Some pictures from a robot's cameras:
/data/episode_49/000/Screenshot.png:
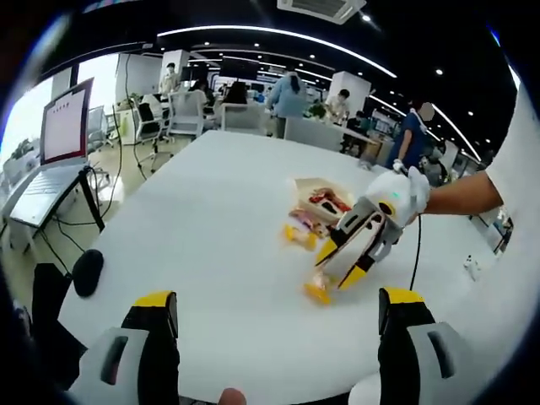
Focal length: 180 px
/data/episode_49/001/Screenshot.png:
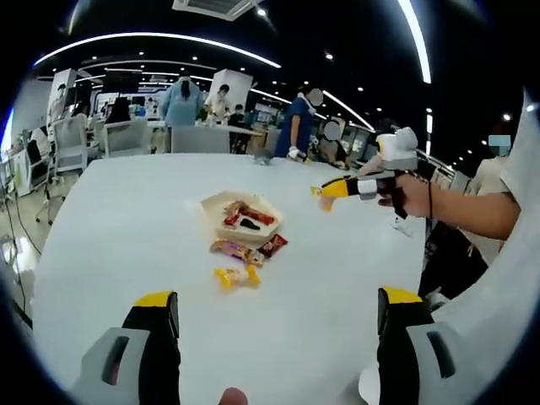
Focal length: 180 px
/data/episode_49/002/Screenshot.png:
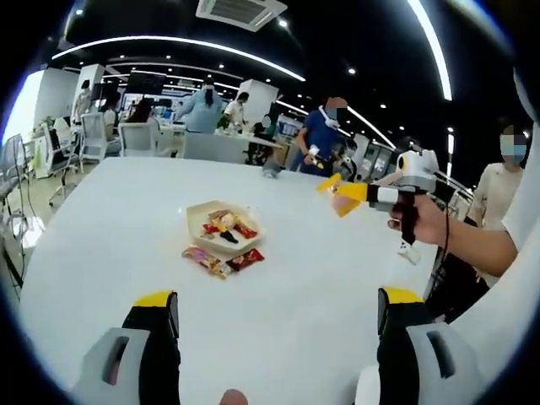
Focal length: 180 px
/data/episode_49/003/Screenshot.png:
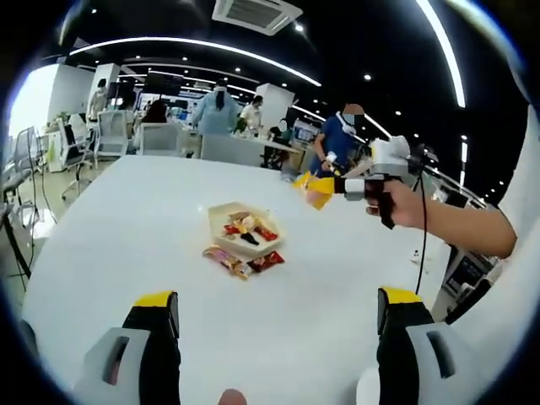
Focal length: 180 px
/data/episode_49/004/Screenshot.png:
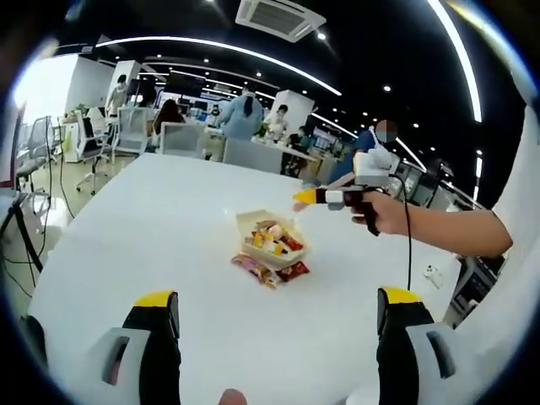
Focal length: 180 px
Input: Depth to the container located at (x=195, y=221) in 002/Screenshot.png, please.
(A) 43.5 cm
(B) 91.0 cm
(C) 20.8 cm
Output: A
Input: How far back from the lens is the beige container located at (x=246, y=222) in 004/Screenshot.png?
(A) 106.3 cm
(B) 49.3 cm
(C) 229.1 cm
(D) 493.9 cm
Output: B
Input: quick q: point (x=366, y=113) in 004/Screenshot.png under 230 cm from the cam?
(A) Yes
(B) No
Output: B
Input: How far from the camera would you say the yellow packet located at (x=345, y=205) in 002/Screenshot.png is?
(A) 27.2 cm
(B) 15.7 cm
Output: A
